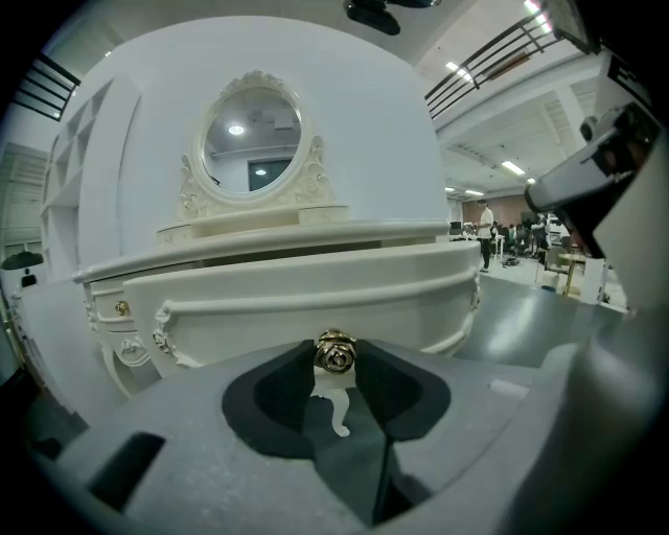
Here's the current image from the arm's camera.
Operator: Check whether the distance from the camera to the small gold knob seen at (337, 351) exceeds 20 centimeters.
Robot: No
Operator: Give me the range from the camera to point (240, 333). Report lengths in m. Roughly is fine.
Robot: 0.12
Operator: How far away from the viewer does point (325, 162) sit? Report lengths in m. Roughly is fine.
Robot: 0.61
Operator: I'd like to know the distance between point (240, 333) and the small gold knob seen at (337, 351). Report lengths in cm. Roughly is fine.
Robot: 9
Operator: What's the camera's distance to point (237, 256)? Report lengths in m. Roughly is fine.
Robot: 0.24
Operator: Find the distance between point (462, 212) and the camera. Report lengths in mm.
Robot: 4716
